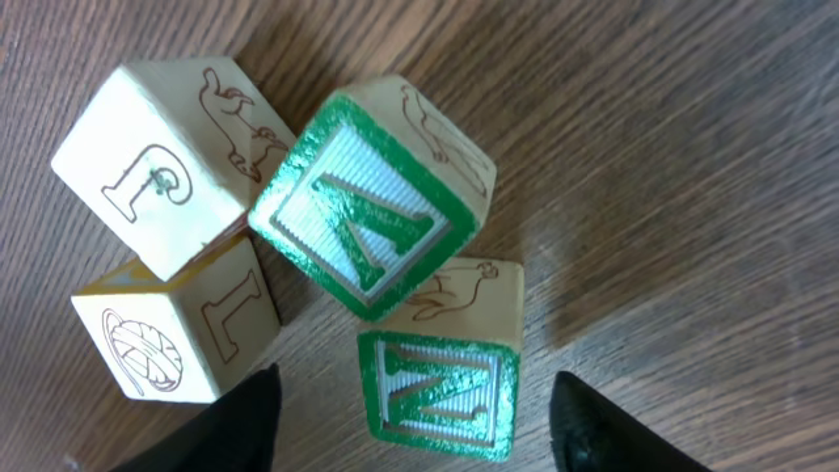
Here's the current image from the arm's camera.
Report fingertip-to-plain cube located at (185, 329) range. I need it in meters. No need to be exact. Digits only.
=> 0.05
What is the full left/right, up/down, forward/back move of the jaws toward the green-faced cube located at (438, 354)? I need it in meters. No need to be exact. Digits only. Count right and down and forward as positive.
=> 0.00, -0.02, -0.01
